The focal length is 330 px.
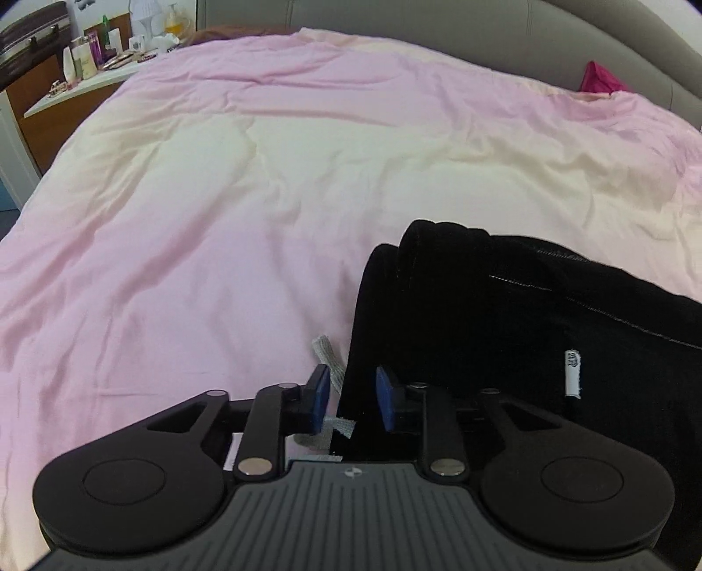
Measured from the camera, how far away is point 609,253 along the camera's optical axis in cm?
27.8

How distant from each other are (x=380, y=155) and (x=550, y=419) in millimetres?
302

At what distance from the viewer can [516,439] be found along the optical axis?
0.213 feet

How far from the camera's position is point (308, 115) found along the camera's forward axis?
35.6cm

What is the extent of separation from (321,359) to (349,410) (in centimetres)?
4.6

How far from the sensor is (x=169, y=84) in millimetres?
353

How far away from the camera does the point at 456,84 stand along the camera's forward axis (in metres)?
0.408

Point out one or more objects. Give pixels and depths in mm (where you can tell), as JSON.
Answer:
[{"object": "pink duvet", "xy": [262, 196], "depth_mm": 271}, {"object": "grey drawstring", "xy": [326, 351], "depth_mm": 198}, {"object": "white label", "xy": [573, 374]}, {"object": "magenta pillow", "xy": [599, 79]}, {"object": "grey headboard", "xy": [439, 25], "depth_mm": 574}]

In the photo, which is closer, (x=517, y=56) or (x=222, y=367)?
(x=222, y=367)

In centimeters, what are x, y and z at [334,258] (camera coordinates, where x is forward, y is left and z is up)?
(24.2, 1.2, 2.6)

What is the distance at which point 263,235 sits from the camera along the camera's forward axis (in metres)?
0.248

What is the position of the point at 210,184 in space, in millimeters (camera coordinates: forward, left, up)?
(274, 132, 103)

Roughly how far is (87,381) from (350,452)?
0.180m

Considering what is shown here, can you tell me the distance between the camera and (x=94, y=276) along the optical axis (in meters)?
0.202

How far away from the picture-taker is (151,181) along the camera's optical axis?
27.3cm

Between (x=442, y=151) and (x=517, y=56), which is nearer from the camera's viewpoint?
(x=442, y=151)

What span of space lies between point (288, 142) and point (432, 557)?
1.172 feet

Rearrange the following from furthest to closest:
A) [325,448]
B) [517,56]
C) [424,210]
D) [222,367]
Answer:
[517,56] > [424,210] > [222,367] > [325,448]
